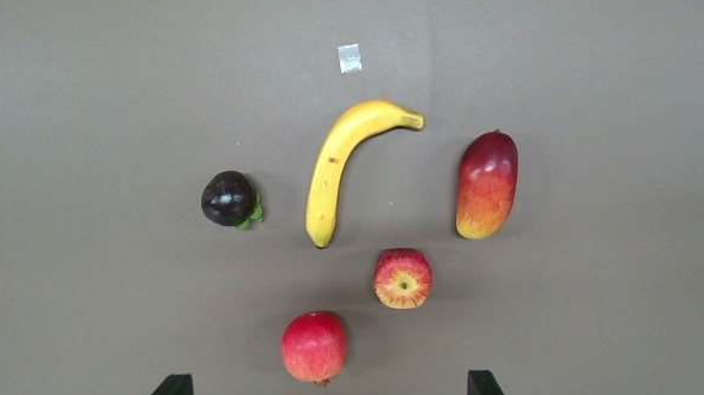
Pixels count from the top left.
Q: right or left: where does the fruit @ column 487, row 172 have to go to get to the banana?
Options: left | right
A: left
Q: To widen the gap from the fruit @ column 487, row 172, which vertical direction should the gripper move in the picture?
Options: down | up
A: down
